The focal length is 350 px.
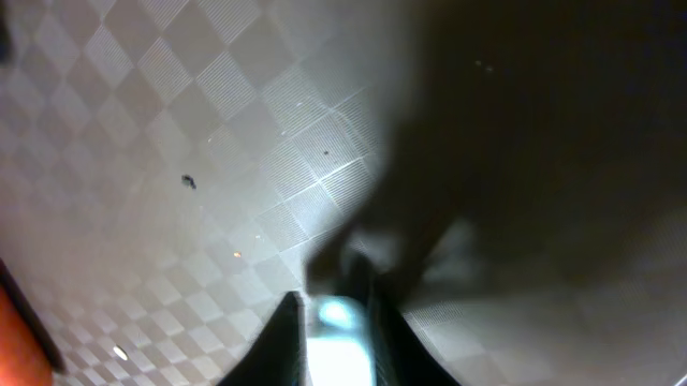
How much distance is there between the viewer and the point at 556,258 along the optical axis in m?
0.075

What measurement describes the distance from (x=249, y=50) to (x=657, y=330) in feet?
0.356

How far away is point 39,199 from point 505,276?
0.159 m

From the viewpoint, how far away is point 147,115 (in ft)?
0.312

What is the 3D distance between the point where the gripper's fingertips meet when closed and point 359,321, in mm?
8

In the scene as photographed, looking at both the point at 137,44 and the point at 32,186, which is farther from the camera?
the point at 32,186

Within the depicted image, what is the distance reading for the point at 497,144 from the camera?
69mm

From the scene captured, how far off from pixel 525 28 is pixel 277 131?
0.055 m

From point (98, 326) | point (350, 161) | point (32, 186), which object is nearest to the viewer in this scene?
point (350, 161)

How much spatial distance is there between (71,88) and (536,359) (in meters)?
0.148

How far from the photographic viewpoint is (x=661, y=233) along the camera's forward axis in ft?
0.219

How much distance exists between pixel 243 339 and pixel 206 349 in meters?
0.021

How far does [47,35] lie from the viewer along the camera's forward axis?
94mm

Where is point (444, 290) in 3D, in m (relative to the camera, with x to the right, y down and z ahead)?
(0.026, 0.025, 0.088)

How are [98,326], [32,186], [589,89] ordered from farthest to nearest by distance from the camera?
[98,326] > [32,186] > [589,89]

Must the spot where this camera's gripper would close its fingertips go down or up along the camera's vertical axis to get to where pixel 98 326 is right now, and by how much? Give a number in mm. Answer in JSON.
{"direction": "down", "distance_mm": 26}

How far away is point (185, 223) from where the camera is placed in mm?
108

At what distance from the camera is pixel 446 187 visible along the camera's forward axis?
0.077 metres

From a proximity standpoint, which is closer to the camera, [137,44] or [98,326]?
[137,44]

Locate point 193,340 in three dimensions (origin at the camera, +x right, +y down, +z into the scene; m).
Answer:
(-0.057, 0.058, 0.135)

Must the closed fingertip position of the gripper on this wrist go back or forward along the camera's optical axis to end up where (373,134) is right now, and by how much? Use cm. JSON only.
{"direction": "back", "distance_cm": 1.8}

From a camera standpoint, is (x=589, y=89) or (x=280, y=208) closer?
(x=589, y=89)

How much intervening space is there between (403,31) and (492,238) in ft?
0.158

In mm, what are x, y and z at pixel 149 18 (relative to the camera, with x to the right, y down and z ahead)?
(-46, -41, 83)

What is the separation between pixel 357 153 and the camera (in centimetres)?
8.0

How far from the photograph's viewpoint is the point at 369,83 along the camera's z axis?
0.073 metres

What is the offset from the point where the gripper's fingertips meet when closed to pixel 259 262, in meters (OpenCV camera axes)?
(-0.024, -0.013, 0.010)
